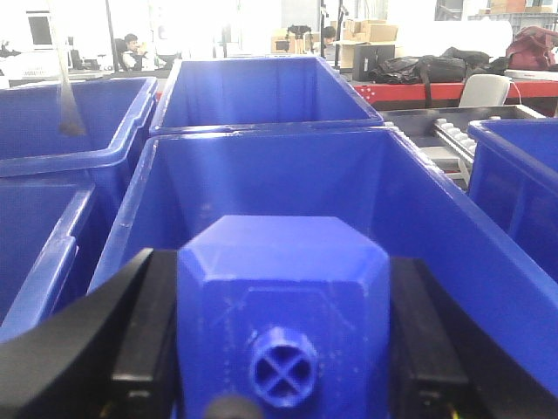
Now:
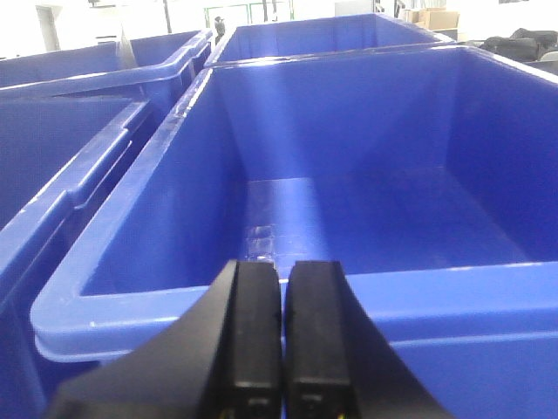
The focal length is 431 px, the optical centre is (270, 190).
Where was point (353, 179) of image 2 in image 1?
hidden
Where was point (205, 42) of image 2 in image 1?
[150, 101]
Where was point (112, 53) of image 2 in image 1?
[53, 100]
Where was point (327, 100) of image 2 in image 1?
[267, 171]
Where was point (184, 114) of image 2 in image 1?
[130, 220]
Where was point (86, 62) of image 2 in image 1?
[25, 104]
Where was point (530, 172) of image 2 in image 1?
[435, 264]
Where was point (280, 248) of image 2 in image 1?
hidden
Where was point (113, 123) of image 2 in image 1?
[60, 228]
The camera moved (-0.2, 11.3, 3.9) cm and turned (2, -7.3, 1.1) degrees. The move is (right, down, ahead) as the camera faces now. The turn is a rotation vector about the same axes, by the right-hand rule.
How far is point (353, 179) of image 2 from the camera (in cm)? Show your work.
Match in image 1: hidden, so can't triangulate
Depth by eye ≈ 61.3 cm
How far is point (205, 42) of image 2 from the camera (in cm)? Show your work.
Match in image 1: (150, 101)
Lens distortion: small
With the camera's turn undone = (150, 101) rotated by (-2, 7.3, -1.1) degrees = (207, 120)
Parallax in y = 120 − 42 = 78 px
Pixels from centre = 120 − 190 = -70 px
Depth = (focal length × move down − pixels from centre × move ahead) ÷ parallax = (431 × 11.3 − (-70) × 3.9) ÷ 78 = (4870.3 − (-273)) ÷ 78 = 5143.3 ÷ 78 = 65.9 cm
